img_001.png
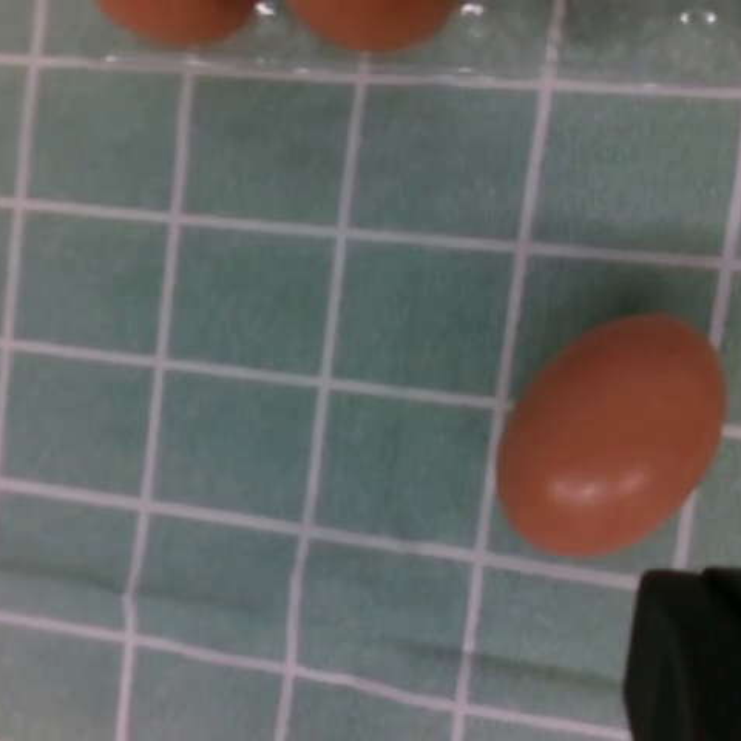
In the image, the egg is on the right.
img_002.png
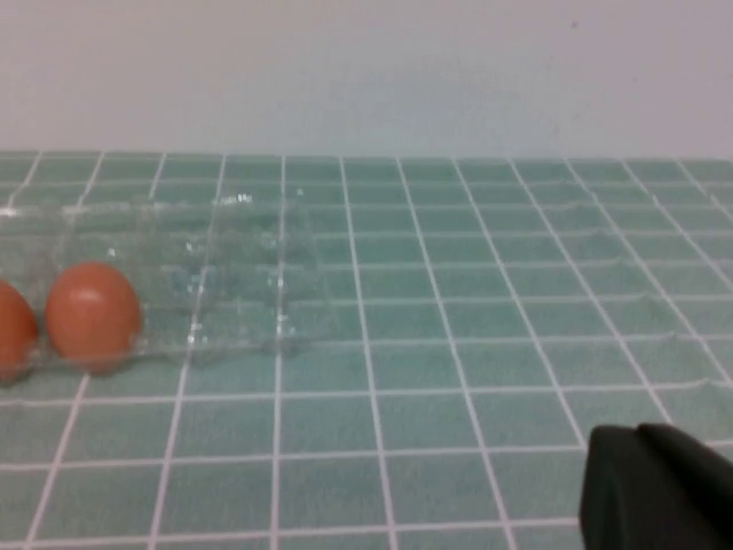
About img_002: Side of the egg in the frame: left.
